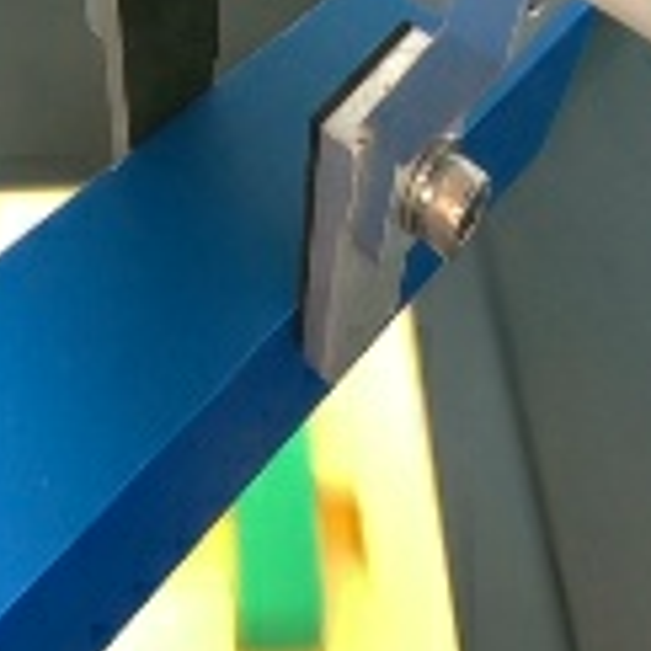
Report the depth value at the spot at [605, 258]. (Unit: centimeters) Answer in JSON.
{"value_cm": 49}
Work out how far the spot at [82, 370] is from the camera's viewpoint. (Unit: centimeters) Answer in JSON.
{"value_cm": 13}
Please compare the spot at [520, 253] and the spot at [365, 504] and say which is nearer to the camera. Answer in JSON.
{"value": "spot at [365, 504]"}
